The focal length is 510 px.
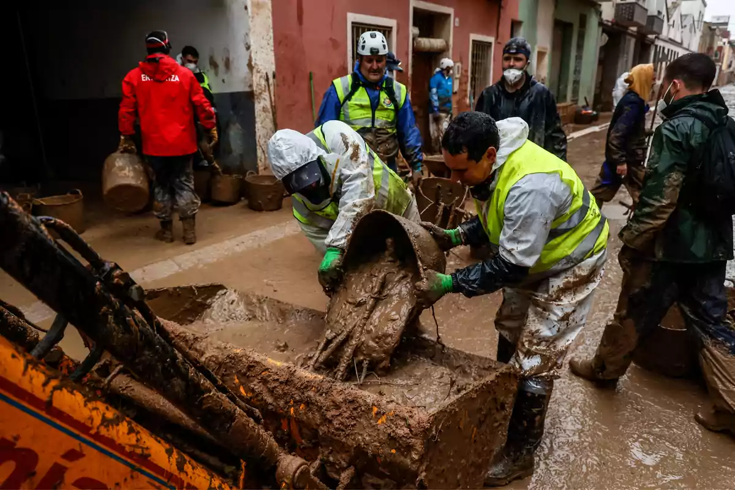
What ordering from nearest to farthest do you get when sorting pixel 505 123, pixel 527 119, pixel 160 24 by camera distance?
1. pixel 505 123
2. pixel 527 119
3. pixel 160 24

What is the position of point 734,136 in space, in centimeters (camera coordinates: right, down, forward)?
(179, -53, 249)

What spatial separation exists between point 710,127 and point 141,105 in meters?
4.64

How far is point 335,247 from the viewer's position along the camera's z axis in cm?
280

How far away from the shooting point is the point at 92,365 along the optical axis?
1147 mm

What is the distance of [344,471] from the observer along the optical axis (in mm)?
2041

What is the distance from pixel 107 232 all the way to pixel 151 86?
181cm

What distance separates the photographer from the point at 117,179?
15.0ft

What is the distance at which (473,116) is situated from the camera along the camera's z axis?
81.8 inches

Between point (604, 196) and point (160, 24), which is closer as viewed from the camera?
point (604, 196)

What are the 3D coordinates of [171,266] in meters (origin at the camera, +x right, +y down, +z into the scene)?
(-1.83, 0.20, 4.75)

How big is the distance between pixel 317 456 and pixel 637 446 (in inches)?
67.4

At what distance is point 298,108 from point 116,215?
9.14 ft

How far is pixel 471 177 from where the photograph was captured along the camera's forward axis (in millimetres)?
2193

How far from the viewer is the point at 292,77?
7031mm

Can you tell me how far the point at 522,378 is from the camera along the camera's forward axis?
2406 millimetres

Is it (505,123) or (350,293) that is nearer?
(505,123)

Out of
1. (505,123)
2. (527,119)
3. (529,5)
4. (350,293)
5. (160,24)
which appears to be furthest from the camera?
(529,5)

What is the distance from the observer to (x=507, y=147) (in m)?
2.19

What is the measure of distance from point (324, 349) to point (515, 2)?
13558 mm

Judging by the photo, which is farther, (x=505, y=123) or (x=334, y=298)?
(x=334, y=298)

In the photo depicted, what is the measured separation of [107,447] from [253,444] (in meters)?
0.53

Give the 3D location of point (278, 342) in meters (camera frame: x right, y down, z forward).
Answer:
(-0.50, 0.55, 2.88)
